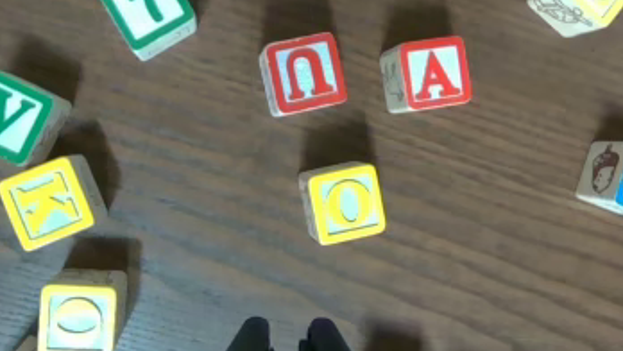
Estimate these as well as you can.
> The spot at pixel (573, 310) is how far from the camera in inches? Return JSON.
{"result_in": 12}
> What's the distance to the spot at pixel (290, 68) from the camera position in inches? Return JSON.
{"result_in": 10}
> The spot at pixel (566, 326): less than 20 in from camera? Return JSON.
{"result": true}
